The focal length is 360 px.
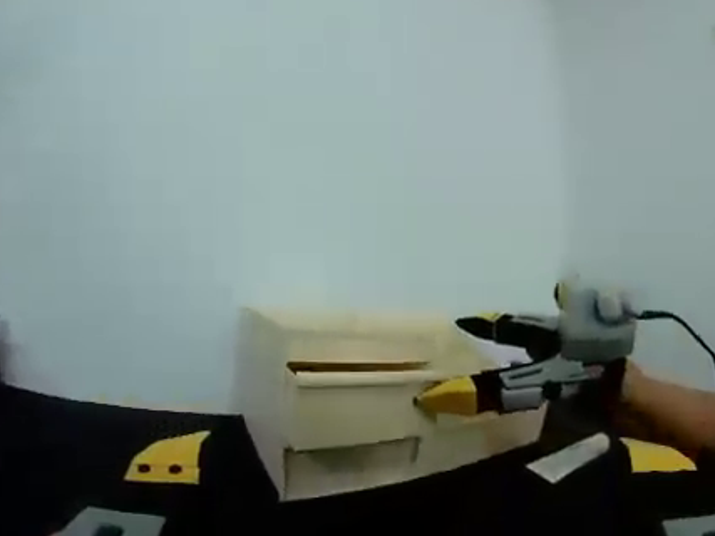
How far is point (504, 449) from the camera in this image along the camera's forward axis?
1.165 feet

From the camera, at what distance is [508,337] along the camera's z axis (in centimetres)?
33.3

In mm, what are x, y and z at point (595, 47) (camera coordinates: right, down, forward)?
(607, -615, 658)

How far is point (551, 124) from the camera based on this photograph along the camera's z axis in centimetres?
73.0

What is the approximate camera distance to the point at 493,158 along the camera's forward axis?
0.634 m

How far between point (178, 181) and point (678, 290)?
0.877 metres

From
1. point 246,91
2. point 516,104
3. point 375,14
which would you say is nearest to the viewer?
point 246,91

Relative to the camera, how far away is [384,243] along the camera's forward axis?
0.530 m

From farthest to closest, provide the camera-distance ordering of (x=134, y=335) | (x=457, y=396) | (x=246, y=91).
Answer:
1. (x=246, y=91)
2. (x=134, y=335)
3. (x=457, y=396)

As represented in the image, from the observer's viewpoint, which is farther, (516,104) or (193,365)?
(516,104)

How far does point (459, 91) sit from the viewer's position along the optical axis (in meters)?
0.598

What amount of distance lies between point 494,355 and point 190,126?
655mm

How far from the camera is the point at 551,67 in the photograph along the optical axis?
748mm

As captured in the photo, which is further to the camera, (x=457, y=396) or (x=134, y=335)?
(x=134, y=335)

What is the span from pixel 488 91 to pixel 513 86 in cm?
9.7

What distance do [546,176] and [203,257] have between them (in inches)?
28.26

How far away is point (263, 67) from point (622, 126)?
2.532 feet

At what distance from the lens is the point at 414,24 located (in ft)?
1.817

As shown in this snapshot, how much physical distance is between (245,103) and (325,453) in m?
0.432

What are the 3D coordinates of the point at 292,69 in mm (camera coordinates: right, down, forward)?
(-106, -291, 461)

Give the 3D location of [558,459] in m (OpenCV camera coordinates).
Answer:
(0.217, 0.215, 0.306)

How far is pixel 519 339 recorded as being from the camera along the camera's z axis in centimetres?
32.3

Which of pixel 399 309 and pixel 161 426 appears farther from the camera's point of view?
pixel 399 309
